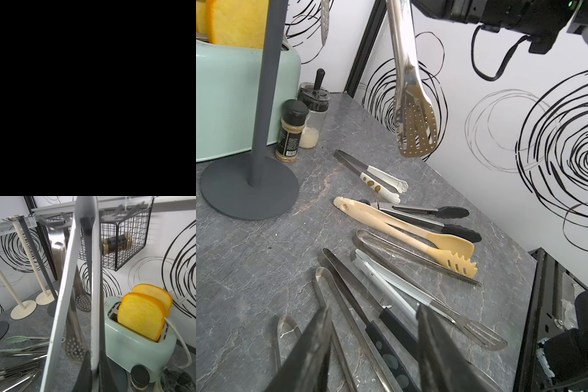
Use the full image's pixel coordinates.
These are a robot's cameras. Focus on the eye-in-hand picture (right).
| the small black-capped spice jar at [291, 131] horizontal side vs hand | left |
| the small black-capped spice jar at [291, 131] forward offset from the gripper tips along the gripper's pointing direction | 34.6 cm |
